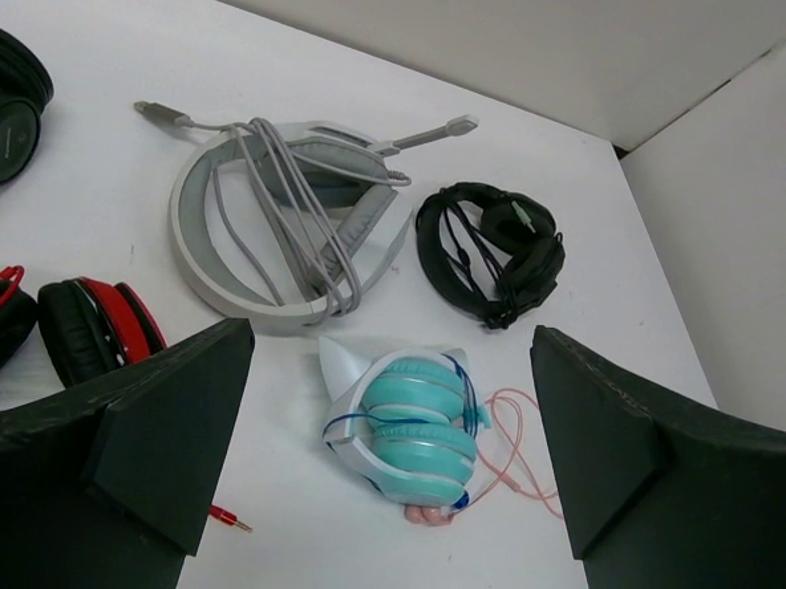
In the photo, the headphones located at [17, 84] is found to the left of the gripper.
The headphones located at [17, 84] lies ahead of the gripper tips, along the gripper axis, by 9 inches.
